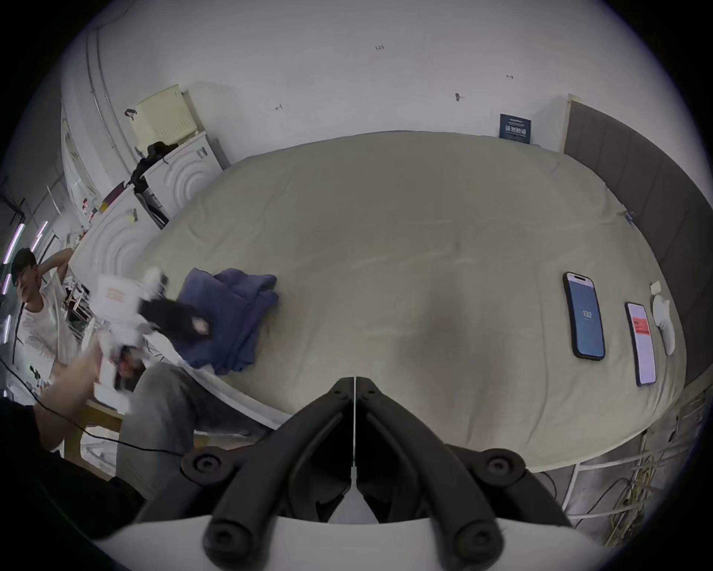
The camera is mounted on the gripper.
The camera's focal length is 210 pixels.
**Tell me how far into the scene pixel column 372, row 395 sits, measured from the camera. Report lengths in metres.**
0.085 m

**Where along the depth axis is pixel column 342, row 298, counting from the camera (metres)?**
0.317 m

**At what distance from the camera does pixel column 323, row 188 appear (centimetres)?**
54.3 cm

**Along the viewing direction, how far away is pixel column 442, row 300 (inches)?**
11.1 in

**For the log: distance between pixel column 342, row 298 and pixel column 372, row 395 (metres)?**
0.236 m

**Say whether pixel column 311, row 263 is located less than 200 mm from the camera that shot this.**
No

